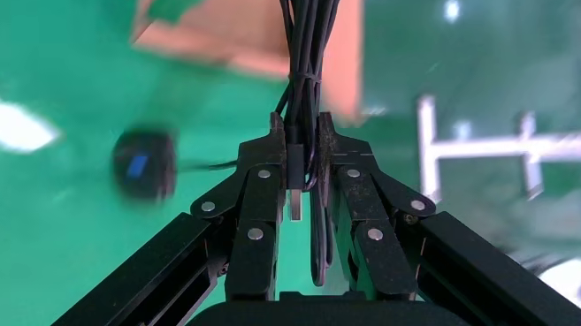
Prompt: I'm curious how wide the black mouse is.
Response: Approx. 59 mm

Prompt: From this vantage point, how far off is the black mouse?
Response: Approx. 376 mm

